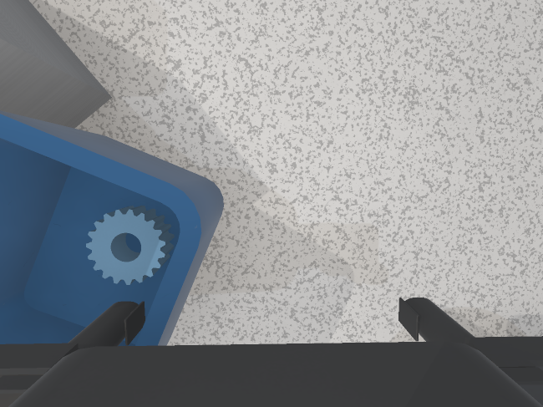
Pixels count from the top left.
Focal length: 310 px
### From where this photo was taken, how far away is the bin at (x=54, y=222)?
It's roughly 14 centimetres from the lens.

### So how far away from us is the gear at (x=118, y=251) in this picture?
Depth: 13 centimetres.

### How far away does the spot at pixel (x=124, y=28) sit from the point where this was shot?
Approximately 14 centimetres.

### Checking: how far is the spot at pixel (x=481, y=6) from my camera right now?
About 14 centimetres from the camera.

